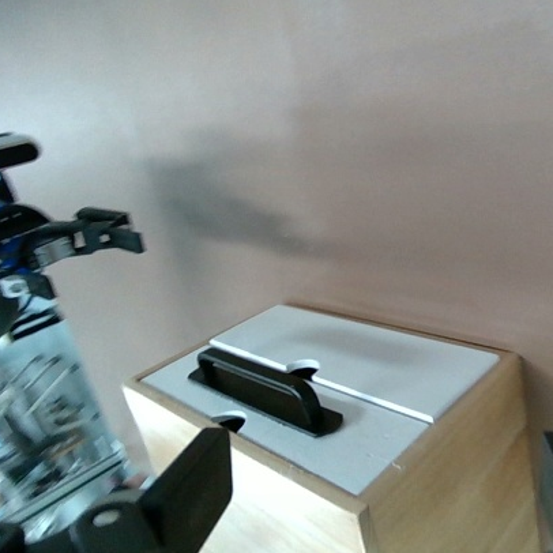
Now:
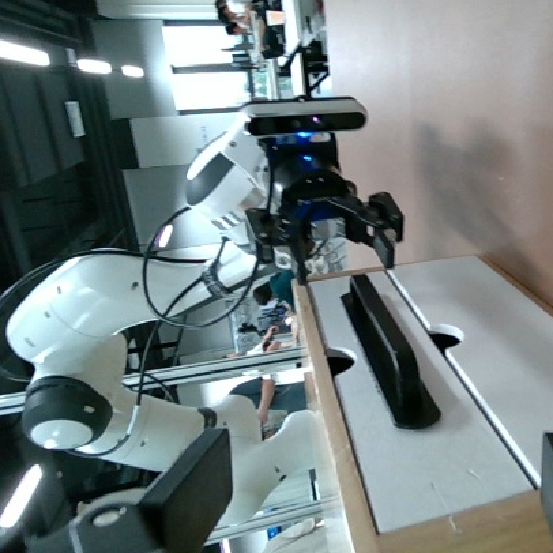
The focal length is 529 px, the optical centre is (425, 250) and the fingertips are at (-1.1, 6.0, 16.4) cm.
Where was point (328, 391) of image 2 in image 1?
[242, 443]
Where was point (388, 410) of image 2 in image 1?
[302, 431]
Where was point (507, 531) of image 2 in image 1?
[427, 455]
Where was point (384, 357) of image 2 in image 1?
[276, 397]
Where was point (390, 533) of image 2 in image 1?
[363, 491]
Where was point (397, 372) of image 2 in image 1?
[299, 399]
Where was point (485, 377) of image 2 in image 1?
[355, 381]
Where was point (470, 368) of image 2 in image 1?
[340, 380]
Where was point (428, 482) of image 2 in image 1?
[364, 455]
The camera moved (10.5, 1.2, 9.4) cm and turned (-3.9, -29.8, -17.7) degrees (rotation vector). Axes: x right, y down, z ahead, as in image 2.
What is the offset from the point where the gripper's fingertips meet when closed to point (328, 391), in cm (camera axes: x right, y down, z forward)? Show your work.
Same point in image 1: (242, 443)
Lens distortion: small
Without the rotation = (242, 443) rotated by (3.9, 29.8, 17.7) degrees = (481, 374)
Disparity in x = 481 − 328 = 153 px
Pixels from centre = 481 − 425 = 56 px
Depth = (focal length × move right − pixels from centre × move ahead) / disparity = (529 × 10.5 − 56 × 9.4) / 153 = (5554.5 − 526.4) / 153 = 5028.1 / 153 = 32.9 cm
Right of the camera = (x − centre x) × depth / focal length = (328 − 425) × 32.9 / 529 = -6.0 cm
Down from the camera = (y − centre y) × depth / focal length = (391 − 250) × 32.9 / 529 = 8.8 cm
Offset = (right, down, depth) − fingertips = (-6.0, 8.8, 32.9) − (-1.1, 6.0, 16.4) = (-4.9, 2.8, 16.5) cm
Between the fingers? no
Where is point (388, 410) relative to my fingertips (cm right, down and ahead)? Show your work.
Same point in image 1: (302, 431)
Lens distortion: small
Without the rotation = (302, 431) rotated by (3.9, 29.8, 17.7) degrees = (535, 388)
Disparity in x = 535 − 388 = 147 px
Pixels from centre = 535 − 425 = 110 px
Depth = (focal length × move right − pixels from centre × move ahead) / disparity = (529 × 10.5 − 110 × 9.4) / 147 = (5554.5 − 1034) / 147 = 4520.5 / 147 = 30.8 cm
Right of the camera = (x − centre x) × depth / focal length = (388 − 425) × 30.8 / 529 = -2.2 cm
Down from the camera = (y − centre y) × depth / focal length = (410 − 250) × 30.8 / 529 = 9.3 cm
Offset = (right, down, depth) − fingertips = (-2.2, 9.3, 30.8) − (-1.1, 6.0, 16.4) = (-1.1, 3.3, 14.4) cm
Between the fingers? no
